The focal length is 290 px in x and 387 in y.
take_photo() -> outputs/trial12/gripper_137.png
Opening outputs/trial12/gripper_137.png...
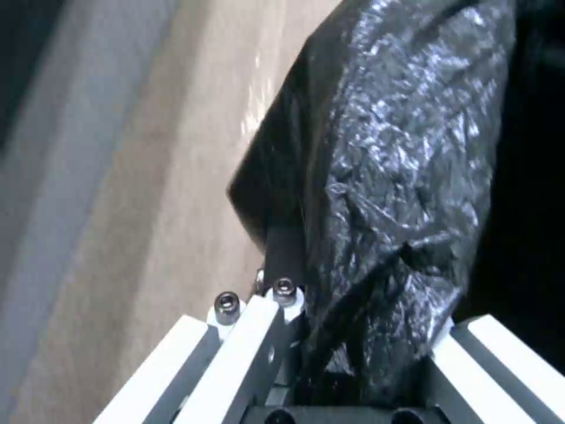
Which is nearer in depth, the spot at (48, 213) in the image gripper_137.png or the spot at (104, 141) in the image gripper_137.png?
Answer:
spot at (48, 213) in the image gripper_137.png
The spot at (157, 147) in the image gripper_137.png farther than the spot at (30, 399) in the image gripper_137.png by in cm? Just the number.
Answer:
11.2
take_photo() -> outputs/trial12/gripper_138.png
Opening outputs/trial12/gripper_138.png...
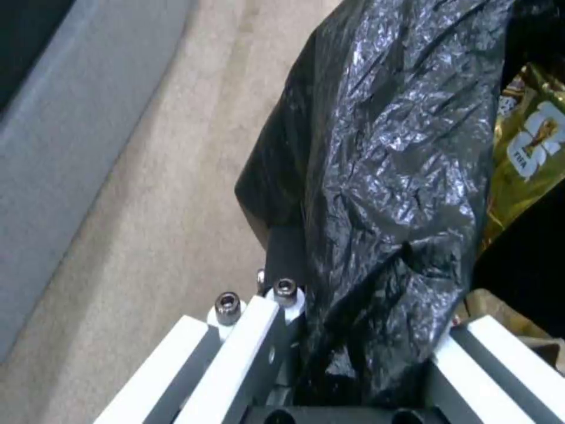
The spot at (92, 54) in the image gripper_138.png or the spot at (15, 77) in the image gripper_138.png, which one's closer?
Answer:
spot at (15, 77) in the image gripper_138.png
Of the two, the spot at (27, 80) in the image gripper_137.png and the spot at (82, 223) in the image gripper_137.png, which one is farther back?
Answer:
spot at (82, 223) in the image gripper_137.png
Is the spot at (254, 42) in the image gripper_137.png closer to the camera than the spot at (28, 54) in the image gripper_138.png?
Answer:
No
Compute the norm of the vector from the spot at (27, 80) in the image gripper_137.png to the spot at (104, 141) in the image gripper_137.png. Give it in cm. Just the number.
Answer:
19.5
